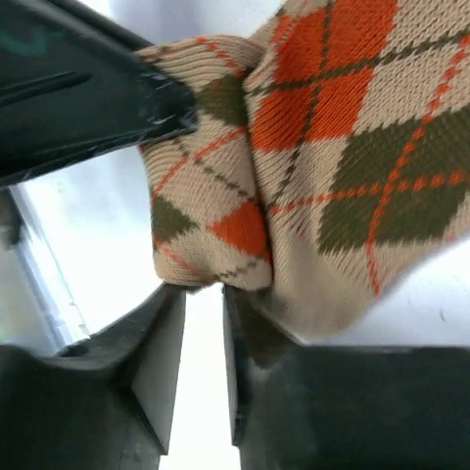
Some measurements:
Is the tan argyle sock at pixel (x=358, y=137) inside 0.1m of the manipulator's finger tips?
Yep.
